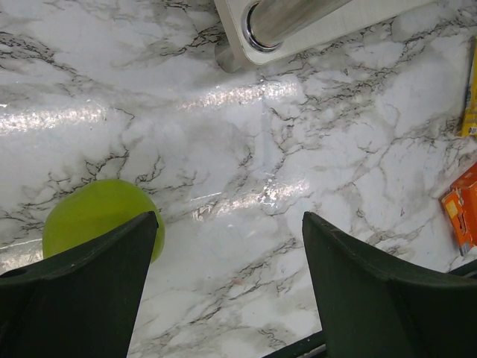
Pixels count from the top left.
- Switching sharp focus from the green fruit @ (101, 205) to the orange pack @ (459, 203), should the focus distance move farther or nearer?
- Farther
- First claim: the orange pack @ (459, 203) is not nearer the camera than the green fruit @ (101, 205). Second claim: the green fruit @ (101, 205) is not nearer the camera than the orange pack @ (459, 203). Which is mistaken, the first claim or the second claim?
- The second claim
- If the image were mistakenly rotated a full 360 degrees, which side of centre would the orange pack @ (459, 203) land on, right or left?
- Right
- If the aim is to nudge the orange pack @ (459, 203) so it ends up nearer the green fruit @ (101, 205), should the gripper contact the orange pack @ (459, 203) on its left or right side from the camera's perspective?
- Right
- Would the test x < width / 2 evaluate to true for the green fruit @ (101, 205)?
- Yes
